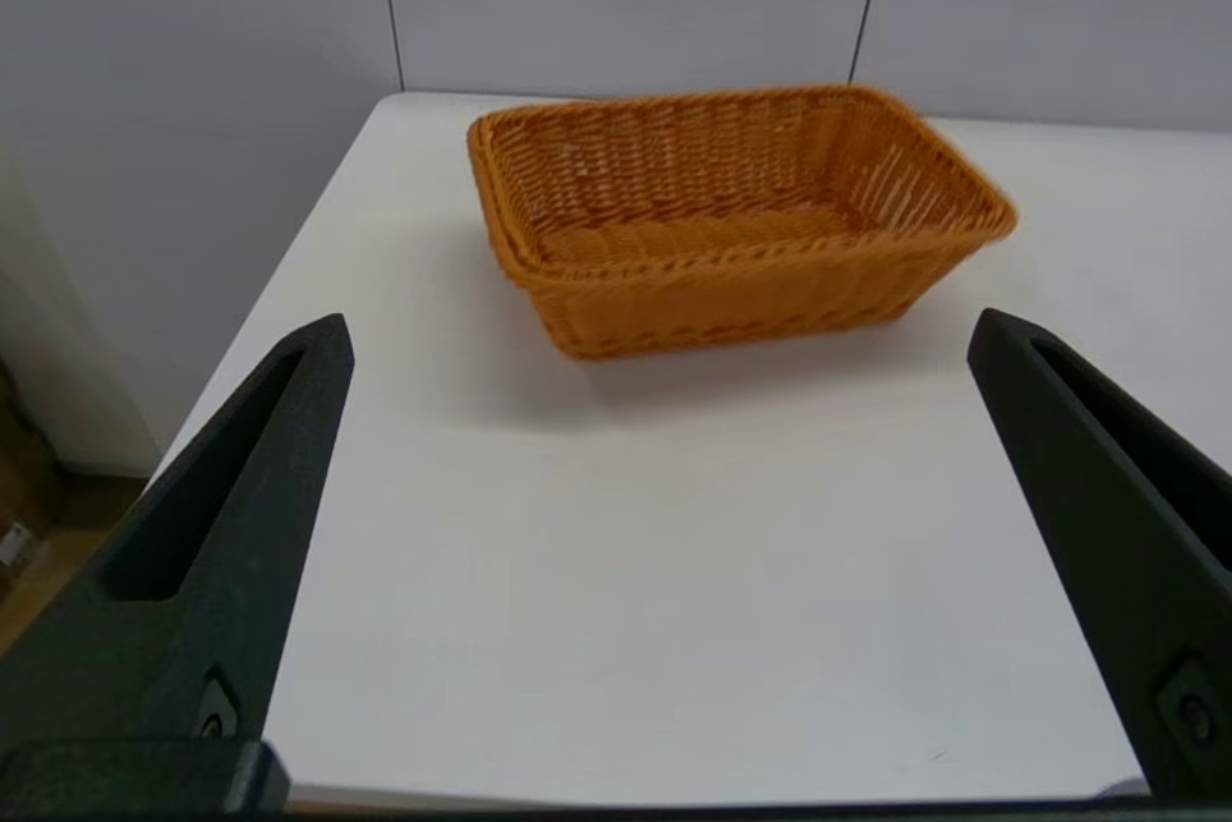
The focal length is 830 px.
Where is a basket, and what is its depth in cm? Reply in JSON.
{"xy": [727, 216], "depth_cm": 60.9}
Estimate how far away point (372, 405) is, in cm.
46.0
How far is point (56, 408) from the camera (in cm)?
115.9
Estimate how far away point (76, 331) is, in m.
1.051
